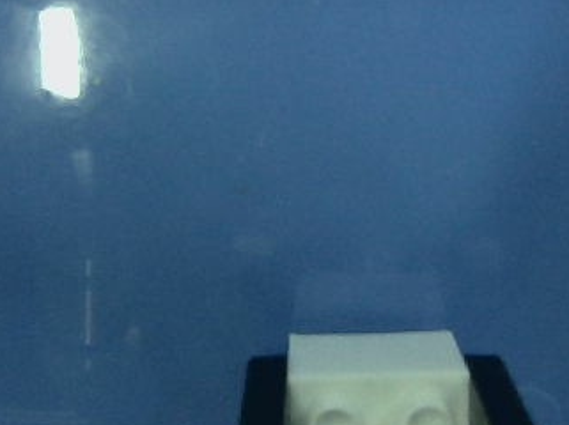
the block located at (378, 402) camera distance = 5.6 inches
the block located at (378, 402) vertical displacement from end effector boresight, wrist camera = 0.4 inches up
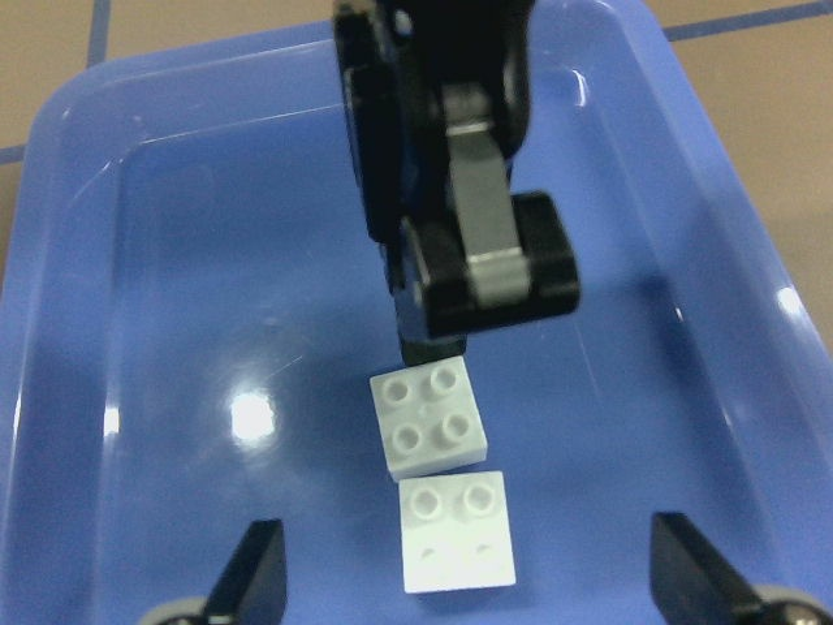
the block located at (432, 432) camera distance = 7.5 inches
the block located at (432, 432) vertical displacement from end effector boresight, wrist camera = 0.6 inches up
